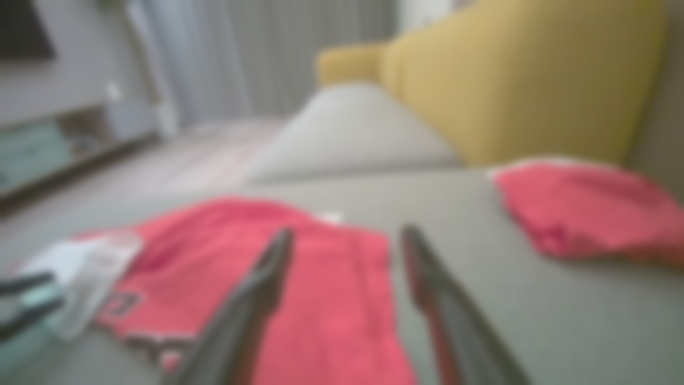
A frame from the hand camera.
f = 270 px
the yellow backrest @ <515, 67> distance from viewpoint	50.3 cm.
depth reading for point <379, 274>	22.4 cm.
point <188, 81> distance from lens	350.3 cm.
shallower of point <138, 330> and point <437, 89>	Point <138, 330>.
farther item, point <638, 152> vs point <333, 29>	Point <333, 29>.
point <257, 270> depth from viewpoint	8.6 cm.
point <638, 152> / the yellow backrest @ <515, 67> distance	31.6 cm.
